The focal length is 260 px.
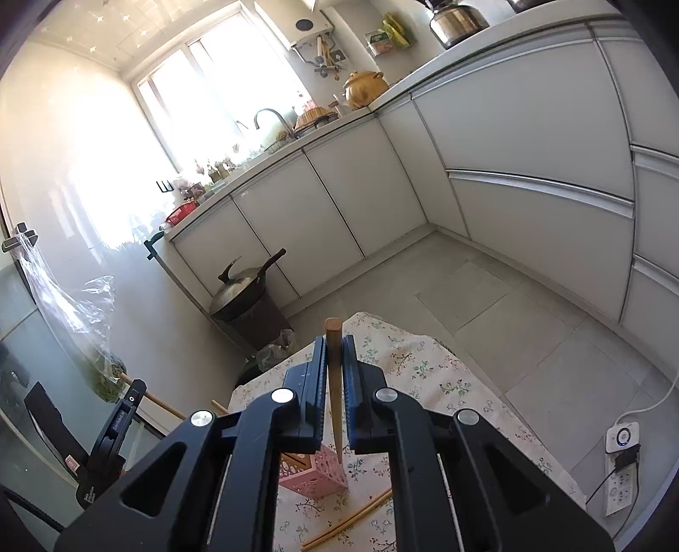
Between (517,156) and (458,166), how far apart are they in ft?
1.023

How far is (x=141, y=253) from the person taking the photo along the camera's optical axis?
87.4cm

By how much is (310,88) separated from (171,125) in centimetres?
108.4

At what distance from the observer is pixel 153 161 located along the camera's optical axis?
1.312m

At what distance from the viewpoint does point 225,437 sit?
61 millimetres

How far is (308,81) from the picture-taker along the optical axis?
1390mm

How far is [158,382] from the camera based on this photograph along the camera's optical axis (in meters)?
0.641

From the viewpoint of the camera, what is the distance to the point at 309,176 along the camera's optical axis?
1162 millimetres

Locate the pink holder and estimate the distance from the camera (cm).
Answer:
(316, 471), 27.8 cm

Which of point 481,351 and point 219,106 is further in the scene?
point 219,106

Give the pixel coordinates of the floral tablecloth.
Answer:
(424, 382)

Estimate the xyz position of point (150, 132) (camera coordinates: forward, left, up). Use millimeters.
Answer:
(1386, 1425, 1145)

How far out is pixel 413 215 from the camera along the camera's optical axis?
133.2 centimetres

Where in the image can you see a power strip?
(620,490)

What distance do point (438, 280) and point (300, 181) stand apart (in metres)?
0.772

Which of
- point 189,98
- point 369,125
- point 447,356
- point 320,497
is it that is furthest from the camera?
point 189,98

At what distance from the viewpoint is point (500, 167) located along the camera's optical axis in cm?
57.4

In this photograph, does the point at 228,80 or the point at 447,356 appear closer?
the point at 447,356

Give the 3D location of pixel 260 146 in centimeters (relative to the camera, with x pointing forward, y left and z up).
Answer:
(157.6, 51.2, 92.6)

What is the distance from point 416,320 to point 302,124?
3.806 ft
